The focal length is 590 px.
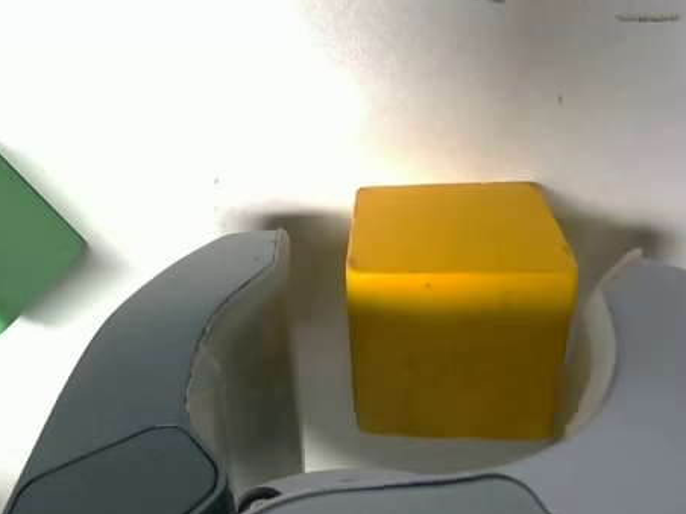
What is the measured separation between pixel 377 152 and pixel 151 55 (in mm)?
55

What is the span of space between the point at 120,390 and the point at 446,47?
92 mm

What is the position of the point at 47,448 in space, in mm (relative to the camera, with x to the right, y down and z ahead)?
(-37, 24, 70)

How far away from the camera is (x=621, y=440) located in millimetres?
66

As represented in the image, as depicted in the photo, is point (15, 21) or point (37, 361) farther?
point (37, 361)

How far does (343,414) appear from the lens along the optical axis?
0.177 metres

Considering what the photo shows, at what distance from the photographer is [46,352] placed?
175 mm

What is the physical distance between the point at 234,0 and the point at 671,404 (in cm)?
10.6

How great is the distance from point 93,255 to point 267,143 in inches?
2.36

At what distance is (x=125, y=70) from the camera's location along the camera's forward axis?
0.131 meters

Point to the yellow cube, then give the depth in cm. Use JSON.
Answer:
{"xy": [462, 308], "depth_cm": 10.6}

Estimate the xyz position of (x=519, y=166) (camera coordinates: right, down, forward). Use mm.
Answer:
(38, -20, 136)

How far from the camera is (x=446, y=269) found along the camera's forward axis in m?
0.106

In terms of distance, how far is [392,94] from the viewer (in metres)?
0.130

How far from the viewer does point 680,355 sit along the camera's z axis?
7.9cm

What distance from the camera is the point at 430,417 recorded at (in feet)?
0.385

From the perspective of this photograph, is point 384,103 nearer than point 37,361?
Yes

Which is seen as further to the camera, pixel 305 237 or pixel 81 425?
pixel 305 237
